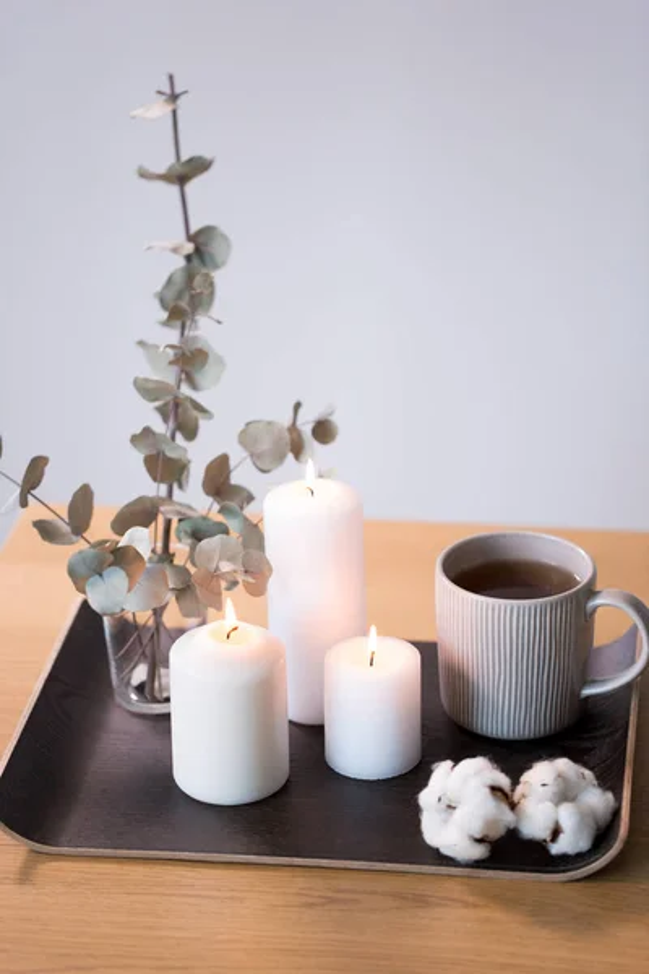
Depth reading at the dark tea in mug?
About 121.8 cm from the camera.
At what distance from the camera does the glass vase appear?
Somewhere near 123.6 cm.
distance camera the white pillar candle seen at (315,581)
Somewhere near 117.5 cm.
